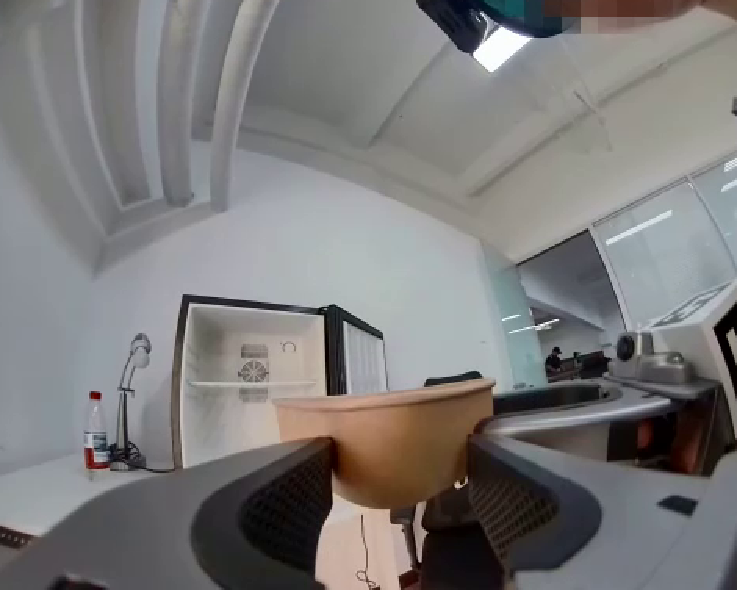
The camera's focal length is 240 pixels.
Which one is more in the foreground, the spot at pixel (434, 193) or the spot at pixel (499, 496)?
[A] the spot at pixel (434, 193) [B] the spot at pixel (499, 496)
[B] the spot at pixel (499, 496)
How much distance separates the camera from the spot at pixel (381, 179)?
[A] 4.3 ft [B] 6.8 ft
[B] 6.8 ft
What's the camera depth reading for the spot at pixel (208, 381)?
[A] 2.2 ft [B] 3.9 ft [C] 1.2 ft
[A] 2.2 ft
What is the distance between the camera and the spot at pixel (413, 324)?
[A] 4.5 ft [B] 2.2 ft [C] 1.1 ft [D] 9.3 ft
[A] 4.5 ft
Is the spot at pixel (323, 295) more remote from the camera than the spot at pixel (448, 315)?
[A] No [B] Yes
[A] No
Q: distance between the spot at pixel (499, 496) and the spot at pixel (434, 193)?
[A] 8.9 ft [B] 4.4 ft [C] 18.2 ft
[A] 8.9 ft
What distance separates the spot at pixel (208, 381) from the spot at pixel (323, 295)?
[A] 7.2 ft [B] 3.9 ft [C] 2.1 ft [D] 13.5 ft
[C] 2.1 ft
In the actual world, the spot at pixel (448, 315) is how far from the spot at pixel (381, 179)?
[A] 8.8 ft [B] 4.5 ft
[B] 4.5 ft
